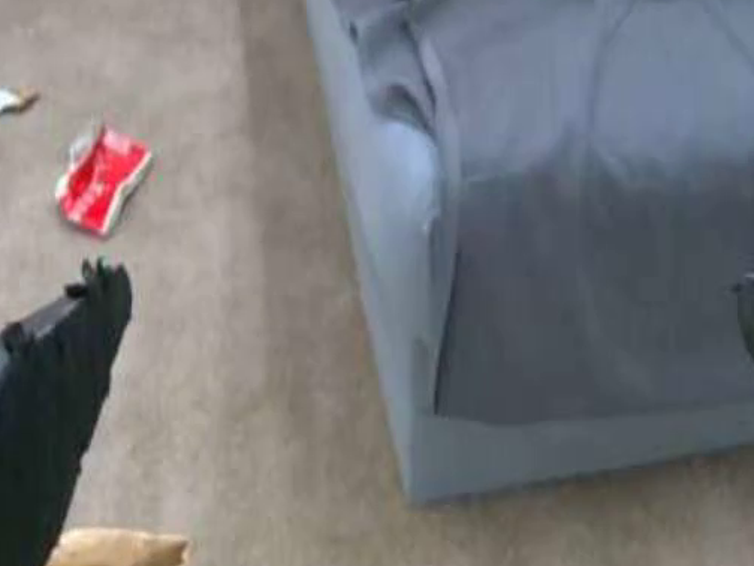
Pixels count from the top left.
How big is the red packet along its longest side (m)? Tell me briefly. Probably 0.146 metres.
